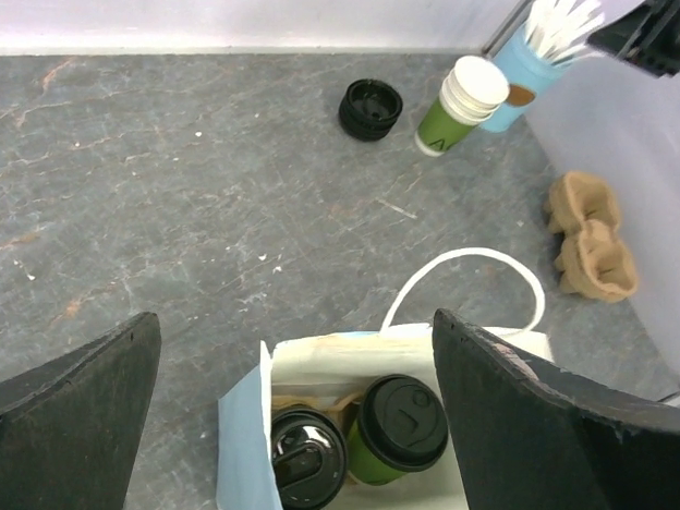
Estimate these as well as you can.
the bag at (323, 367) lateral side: right
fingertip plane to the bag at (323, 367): 11 centimetres
